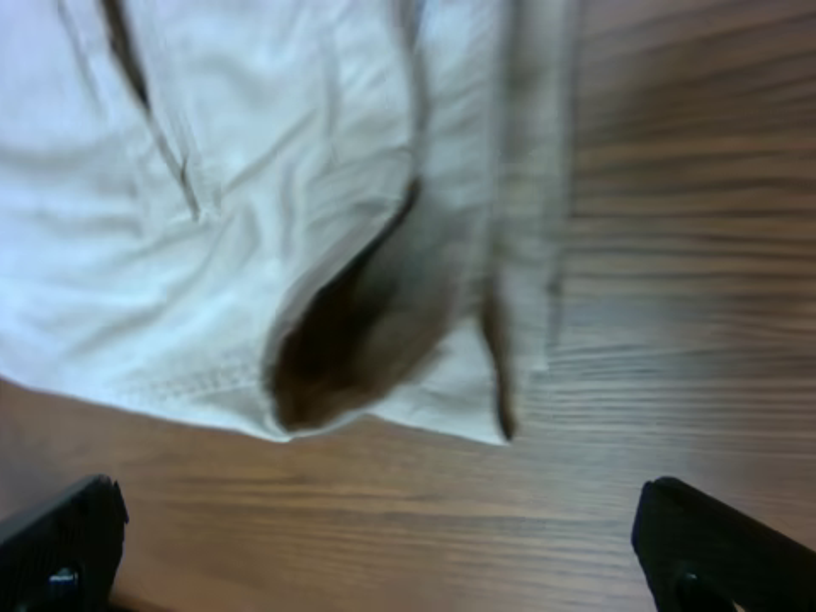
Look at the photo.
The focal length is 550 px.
Should the hand be moved left or right to match up with the cloth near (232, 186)? Use a full sentence. Relative to the gripper, the cloth is on the left.
Please tell me how far I should go up or down in the end effector's frame to center on the cloth. Answer in cm. Use a full sentence. To line the gripper up with the cloth in its own frame, it must move 2.0cm up.
how far forward along the approach axis is the cloth relative to the finger tips
Answer in cm. Use a full sentence. Depth-wise, along the approach, the cloth lies in front of the fingers by 15.7cm.
